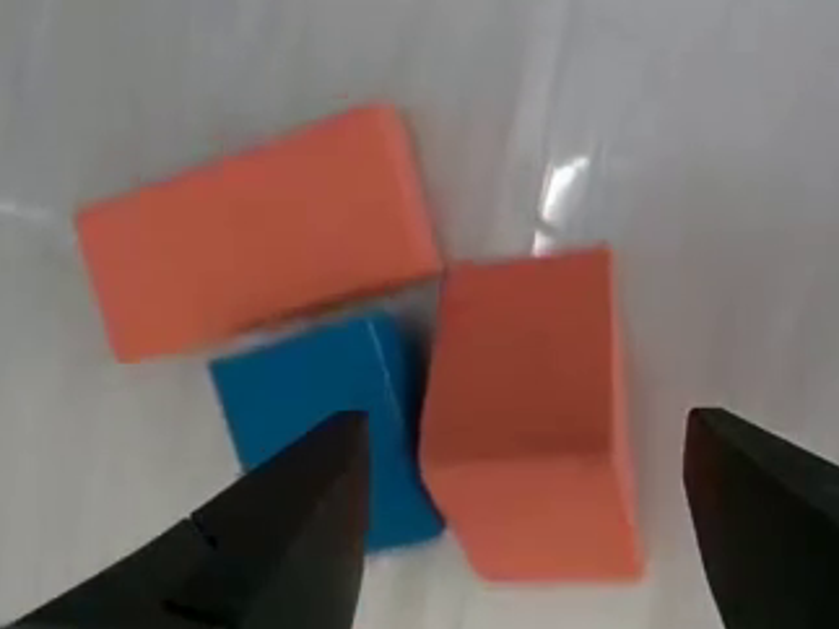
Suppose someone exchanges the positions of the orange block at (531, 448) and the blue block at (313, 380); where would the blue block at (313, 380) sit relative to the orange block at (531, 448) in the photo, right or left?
Right.
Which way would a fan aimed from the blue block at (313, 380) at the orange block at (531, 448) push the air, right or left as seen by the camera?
Right.
